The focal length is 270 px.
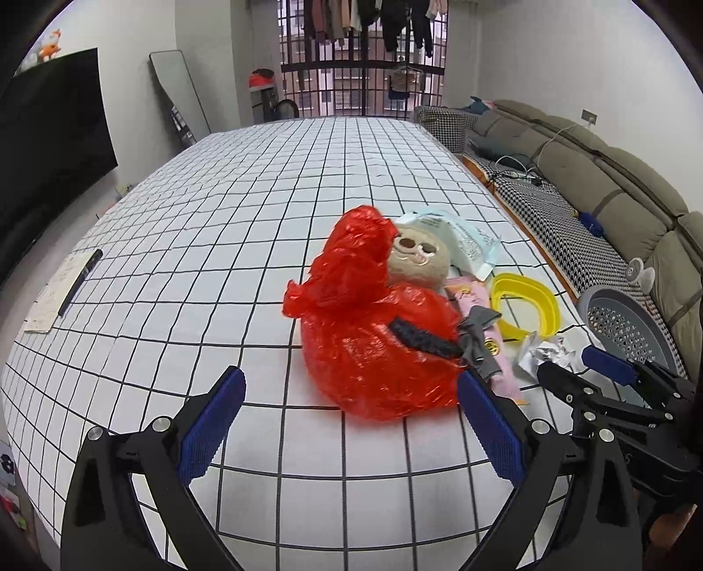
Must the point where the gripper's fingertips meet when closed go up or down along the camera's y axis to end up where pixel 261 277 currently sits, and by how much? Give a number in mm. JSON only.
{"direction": "up", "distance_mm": 51}

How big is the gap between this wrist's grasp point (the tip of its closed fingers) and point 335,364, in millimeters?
9

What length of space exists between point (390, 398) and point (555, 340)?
0.459ft

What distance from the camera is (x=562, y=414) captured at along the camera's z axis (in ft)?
0.471

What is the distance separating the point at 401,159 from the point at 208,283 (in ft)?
1.428

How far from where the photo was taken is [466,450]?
139 mm

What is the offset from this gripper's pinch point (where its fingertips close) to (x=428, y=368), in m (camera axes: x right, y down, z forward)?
(0.040, 0.004, 0.001)

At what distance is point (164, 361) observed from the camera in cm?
18.0

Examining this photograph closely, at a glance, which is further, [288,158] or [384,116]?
[384,116]

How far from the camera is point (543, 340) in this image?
0.166 m

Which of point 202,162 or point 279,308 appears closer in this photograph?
point 279,308

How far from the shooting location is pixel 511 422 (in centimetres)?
6.8

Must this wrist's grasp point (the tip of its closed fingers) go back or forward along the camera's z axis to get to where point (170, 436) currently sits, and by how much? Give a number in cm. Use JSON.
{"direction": "back", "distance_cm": 7.3}

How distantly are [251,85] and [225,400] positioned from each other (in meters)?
3.399

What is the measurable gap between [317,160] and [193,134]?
2.053 metres

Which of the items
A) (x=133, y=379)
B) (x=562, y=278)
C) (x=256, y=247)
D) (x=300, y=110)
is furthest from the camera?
(x=300, y=110)

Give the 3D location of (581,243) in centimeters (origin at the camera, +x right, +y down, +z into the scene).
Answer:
(95.8, -21.2, 80.5)

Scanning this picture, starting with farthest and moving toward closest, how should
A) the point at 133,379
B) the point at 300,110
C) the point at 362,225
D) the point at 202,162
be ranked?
the point at 300,110, the point at 202,162, the point at 133,379, the point at 362,225

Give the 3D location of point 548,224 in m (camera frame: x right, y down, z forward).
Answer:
(0.817, -0.290, 0.874)

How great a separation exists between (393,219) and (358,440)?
255 millimetres

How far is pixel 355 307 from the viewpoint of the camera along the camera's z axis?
0.460 ft

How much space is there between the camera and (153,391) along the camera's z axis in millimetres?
161

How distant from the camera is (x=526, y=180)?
4.009ft

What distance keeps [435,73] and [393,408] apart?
4.136m

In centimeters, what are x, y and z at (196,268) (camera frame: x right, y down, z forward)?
(-17.0, -2.8, 26.0)

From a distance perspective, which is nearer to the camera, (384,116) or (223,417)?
(223,417)

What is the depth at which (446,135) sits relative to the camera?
50.37 inches
